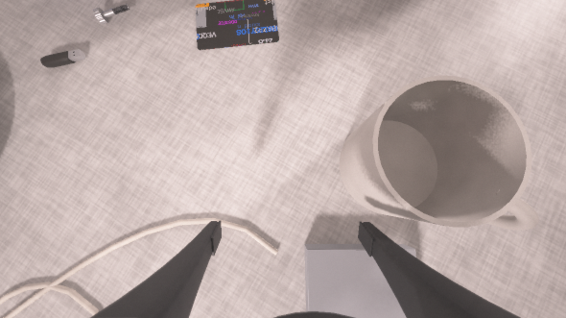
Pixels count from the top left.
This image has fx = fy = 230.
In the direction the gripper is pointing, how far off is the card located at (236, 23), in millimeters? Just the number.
122
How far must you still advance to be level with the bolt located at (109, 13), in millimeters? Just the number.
122
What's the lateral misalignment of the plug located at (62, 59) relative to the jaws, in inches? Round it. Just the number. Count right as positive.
-9
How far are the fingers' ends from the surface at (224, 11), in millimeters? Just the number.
233
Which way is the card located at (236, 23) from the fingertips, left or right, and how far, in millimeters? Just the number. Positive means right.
-51
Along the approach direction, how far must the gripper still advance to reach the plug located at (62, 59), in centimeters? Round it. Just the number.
10
